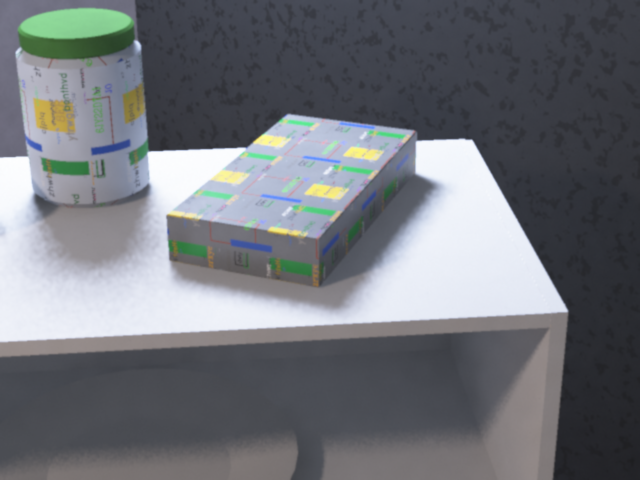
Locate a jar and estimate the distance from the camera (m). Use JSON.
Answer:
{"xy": [83, 107], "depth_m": 0.848}

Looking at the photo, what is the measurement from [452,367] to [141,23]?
691 millimetres

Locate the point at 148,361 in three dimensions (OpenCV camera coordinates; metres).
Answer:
(-0.150, 0.106, 1.065)

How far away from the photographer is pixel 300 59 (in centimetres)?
135.9

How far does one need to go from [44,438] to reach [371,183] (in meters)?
0.34

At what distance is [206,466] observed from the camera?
927mm

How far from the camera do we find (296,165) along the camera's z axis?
2.844ft

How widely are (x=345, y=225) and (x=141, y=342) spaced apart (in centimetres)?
16.1

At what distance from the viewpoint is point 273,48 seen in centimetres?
138.2

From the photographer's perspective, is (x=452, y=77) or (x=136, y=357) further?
(x=452, y=77)

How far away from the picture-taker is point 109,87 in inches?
33.45

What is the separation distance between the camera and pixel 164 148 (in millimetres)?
1579

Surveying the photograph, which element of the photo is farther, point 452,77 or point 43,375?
point 452,77

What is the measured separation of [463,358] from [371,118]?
1.233 ft

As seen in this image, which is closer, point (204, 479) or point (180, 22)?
point (204, 479)

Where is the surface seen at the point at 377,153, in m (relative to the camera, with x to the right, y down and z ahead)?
(0.042, -0.063, 0.886)

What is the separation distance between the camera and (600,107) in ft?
3.68

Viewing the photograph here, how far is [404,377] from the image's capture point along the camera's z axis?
1.04 m
